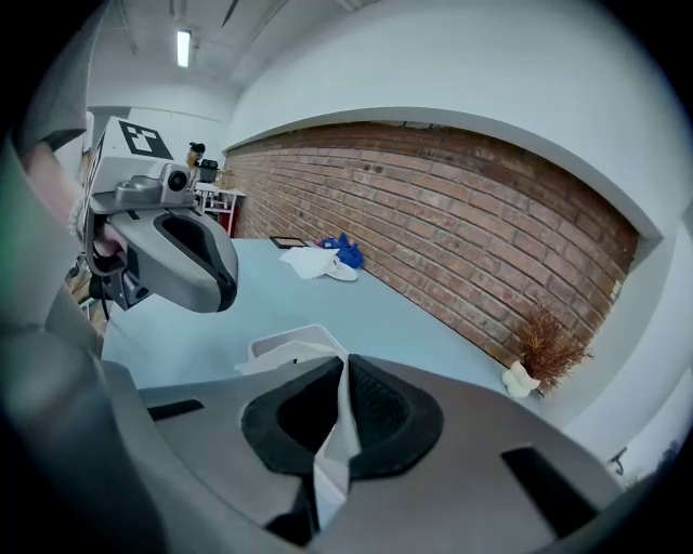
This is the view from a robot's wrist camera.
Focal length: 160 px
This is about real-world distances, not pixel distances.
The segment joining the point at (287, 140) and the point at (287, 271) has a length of 1311 mm.
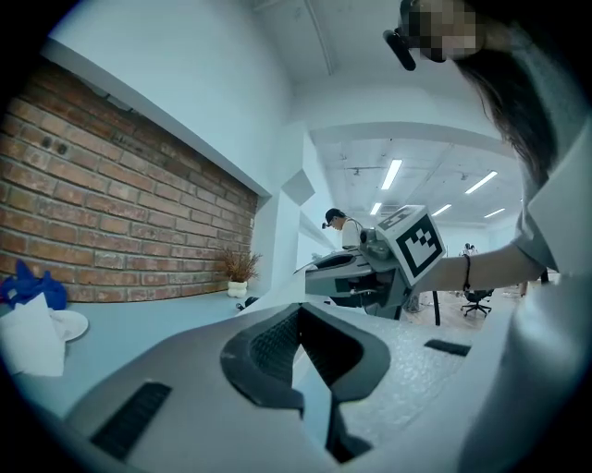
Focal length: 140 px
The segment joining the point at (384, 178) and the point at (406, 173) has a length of 651 mm.
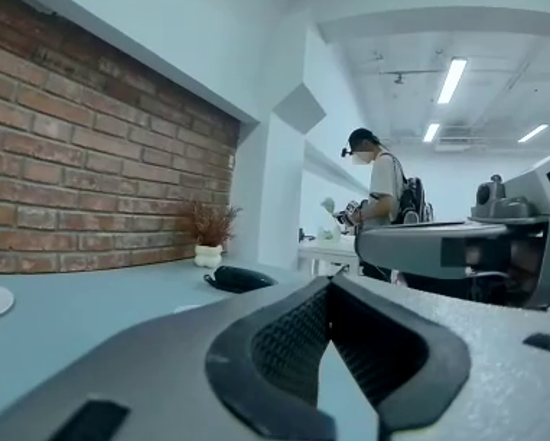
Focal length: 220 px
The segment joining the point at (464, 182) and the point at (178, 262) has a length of 5240 mm.
